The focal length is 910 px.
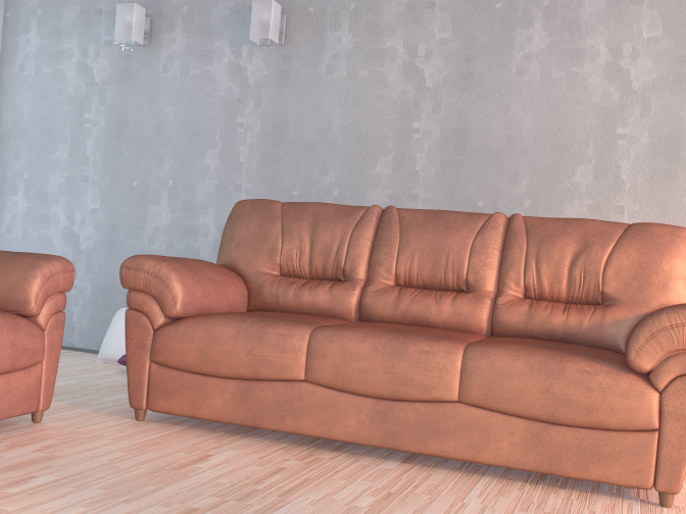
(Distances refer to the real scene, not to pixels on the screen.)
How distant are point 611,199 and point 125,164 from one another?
2.84m

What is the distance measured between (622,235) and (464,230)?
0.63 m

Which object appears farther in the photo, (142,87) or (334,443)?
(142,87)

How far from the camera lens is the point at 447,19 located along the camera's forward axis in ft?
16.2

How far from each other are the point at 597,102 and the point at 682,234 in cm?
122

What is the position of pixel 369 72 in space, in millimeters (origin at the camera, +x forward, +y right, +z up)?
(5068, 142, 1022)

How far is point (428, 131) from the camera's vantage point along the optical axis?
4955 millimetres

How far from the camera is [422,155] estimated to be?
4.96m

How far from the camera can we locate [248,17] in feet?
17.4

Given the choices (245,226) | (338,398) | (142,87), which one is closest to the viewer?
(338,398)

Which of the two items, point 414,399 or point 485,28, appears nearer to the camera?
point 414,399

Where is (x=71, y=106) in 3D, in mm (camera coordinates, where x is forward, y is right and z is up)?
(5644, -1710, 950)

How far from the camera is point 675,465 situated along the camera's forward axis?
2895 millimetres

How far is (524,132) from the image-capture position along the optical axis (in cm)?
480

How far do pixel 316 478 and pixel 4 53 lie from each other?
4176mm

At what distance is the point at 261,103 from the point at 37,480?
318cm

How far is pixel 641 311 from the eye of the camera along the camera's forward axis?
11.8ft

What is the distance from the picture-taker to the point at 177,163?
541cm

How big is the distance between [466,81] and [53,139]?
262 cm

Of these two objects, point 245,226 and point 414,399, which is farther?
point 245,226

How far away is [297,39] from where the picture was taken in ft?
17.1

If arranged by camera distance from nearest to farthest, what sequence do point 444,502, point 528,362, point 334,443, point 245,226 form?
point 444,502 → point 528,362 → point 334,443 → point 245,226

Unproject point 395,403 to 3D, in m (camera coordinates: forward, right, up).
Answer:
(3.18, 0.18, -0.51)
